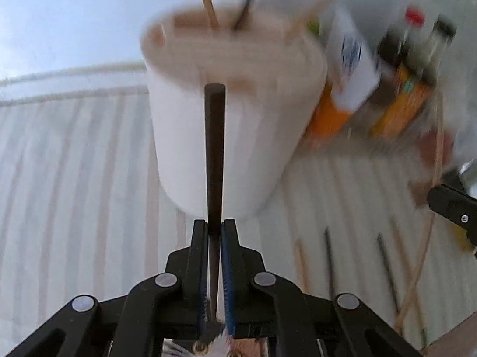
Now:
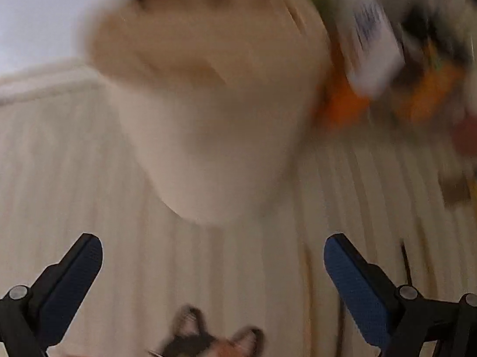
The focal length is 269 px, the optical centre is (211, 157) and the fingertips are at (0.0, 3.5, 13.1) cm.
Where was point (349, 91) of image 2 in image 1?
[331, 109]
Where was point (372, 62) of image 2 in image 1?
[353, 84]
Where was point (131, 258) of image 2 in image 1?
[141, 253]
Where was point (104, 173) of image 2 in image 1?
[110, 175]
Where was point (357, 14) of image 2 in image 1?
[344, 44]
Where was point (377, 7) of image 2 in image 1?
[361, 39]
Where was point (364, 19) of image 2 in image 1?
[350, 48]
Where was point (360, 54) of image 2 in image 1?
[343, 77]
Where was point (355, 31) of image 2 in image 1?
[340, 58]
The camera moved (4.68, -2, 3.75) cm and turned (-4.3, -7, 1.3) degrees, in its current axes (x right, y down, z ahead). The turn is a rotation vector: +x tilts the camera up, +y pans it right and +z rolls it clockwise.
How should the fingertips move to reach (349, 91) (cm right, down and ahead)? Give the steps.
Same point in image 1: (331, 109)
Lens distortion: too large to triangulate
Depth ≈ 24.1 cm
Right of the camera ≈ 14.0 cm
Down from the camera ≈ -6.6 cm
From the fingertips = (right, down, depth) - fingertips = (14.0, -6.6, 24.1) - (0.0, 3.5, 13.1) = (14.0, -10.1, 11.0) cm
Between the fingers? no
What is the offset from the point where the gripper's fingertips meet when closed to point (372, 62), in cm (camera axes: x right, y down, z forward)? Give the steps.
Same point in image 1: (353, 84)
Lens distortion: too large to triangulate
Depth ≈ 19.4 cm
Right of the camera ≈ 14.0 cm
Down from the camera ≈ -8.3 cm
From the fingertips = (right, down, depth) - fingertips = (14.0, -8.3, 19.4) - (0.0, 3.5, 13.1) = (14.0, -11.8, 6.3) cm
Between the fingers? no
